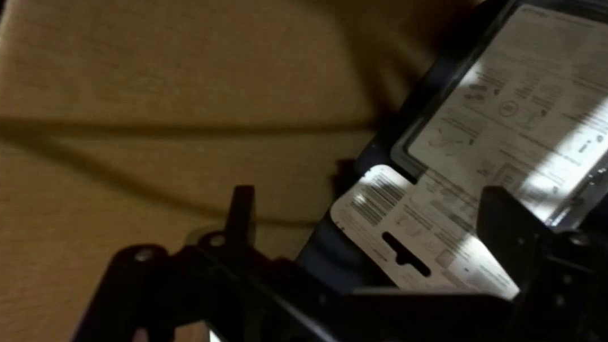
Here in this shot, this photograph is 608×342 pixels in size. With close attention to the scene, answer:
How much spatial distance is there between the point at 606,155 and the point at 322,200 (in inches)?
6.48

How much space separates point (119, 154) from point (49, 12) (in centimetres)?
6.2

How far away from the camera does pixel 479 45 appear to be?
0.818 ft

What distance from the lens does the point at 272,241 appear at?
286mm

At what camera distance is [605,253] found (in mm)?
116

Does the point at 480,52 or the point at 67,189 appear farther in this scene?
the point at 480,52

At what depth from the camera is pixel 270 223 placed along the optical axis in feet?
0.891

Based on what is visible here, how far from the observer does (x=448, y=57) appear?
0.888 feet

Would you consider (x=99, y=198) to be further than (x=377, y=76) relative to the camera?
No

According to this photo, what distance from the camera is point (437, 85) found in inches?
10.56

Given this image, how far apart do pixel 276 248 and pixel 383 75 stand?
13.9cm

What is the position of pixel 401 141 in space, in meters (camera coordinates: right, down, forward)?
(0.060, -0.018, 0.255)

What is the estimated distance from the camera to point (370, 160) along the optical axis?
0.284 m

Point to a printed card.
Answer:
[515,100]

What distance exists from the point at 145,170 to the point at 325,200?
0.475ft

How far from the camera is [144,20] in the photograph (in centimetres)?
14.7

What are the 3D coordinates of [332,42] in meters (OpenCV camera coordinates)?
(0.015, -0.067, 0.214)
